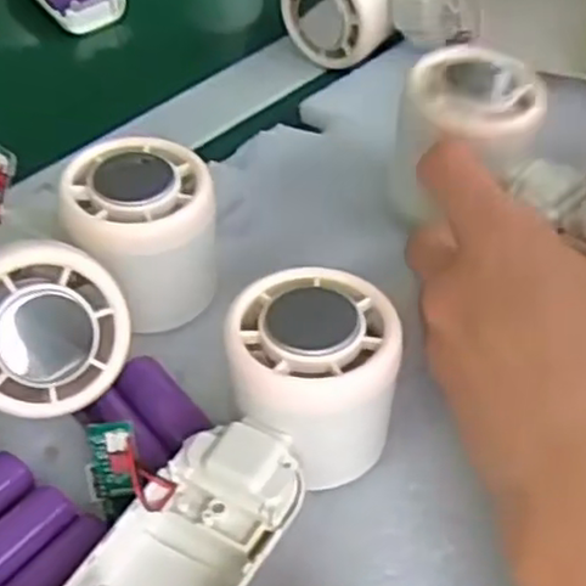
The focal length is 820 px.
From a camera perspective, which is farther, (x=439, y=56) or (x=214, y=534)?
(x=439, y=56)

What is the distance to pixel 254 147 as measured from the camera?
0.403 m

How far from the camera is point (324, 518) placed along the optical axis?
26.4 cm

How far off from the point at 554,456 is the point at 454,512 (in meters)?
0.070

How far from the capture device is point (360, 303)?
26.5cm

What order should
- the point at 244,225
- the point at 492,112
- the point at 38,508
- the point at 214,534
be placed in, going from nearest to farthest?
the point at 214,534
the point at 38,508
the point at 492,112
the point at 244,225

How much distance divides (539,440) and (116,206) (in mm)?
168

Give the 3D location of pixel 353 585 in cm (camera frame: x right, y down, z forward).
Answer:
(1.9, 9.4, 25.1)

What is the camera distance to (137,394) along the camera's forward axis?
28.7 centimetres

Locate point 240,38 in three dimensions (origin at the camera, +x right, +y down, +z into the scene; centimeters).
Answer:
(-3.6, -17.4, 60.1)

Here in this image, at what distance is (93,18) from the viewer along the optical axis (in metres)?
0.507

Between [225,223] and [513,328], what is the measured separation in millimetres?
177

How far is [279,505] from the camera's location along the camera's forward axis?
23.5 cm

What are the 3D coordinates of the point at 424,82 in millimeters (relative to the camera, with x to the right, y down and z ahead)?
(52, -81, 334)

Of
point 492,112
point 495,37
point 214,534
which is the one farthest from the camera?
point 495,37

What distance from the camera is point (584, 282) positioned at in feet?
0.766

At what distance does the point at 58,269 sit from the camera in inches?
10.23

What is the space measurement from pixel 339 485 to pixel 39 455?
0.109 metres

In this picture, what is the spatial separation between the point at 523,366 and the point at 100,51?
39.3 centimetres

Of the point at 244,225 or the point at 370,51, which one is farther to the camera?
the point at 370,51

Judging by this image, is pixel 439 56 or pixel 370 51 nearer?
pixel 439 56

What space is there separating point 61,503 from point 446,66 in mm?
222

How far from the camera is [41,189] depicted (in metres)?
0.407
